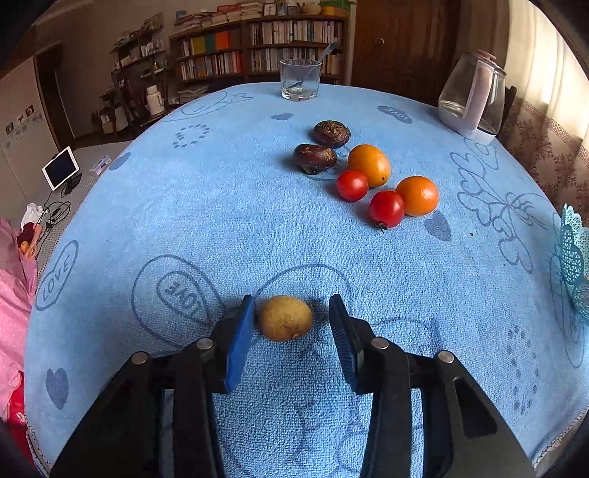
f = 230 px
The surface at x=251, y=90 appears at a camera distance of 15.1in.
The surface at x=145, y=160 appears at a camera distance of 8.6in.
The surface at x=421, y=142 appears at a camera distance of 10.4in.
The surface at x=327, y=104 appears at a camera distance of 13.0in.
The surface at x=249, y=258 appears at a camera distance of 5.8in.
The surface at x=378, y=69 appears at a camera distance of 53.0in.
